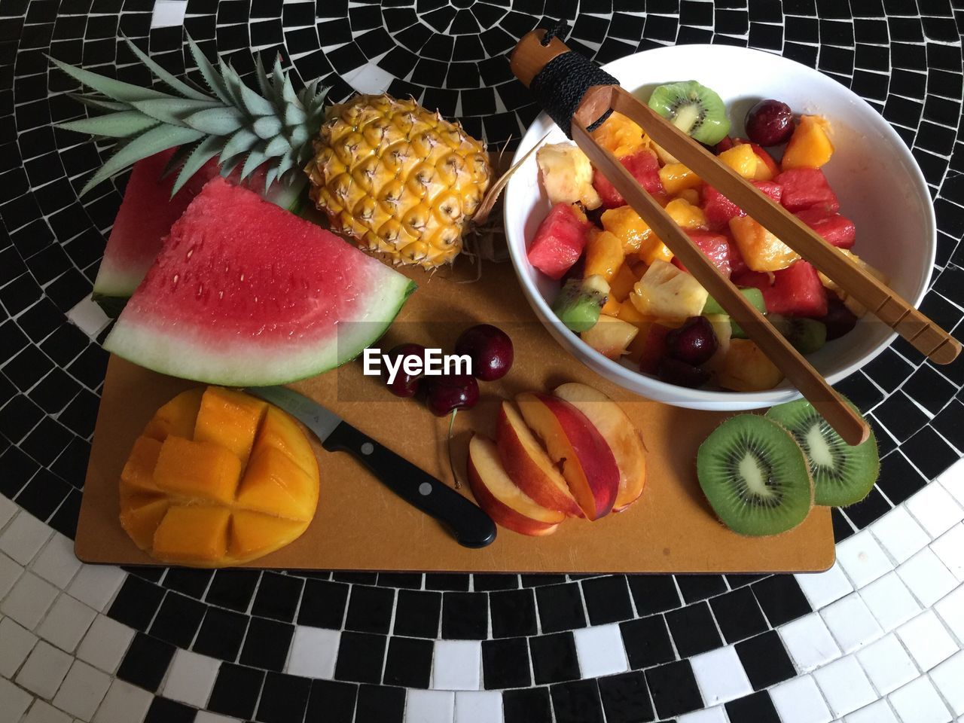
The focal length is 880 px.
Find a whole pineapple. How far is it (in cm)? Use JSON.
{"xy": [296, 135], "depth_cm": 46.0}
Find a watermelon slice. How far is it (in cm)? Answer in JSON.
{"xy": [254, 295], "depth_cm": 46.1}
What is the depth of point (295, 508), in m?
0.432
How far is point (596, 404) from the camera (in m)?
0.460
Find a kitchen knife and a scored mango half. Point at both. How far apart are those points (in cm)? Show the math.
Kitchen knife: at (388, 468), depth ≈ 45.1 cm
Scored mango half: at (217, 481), depth ≈ 41.3 cm
Gap across the image ≈ 7.6 cm
Depth gap = 45.1 - 41.3 = 3.8 cm
Straight-line distance = √(gap across the image² + depth gap²) = √(7.6² + 3.8²) = 8.5 cm
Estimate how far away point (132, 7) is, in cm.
59.7
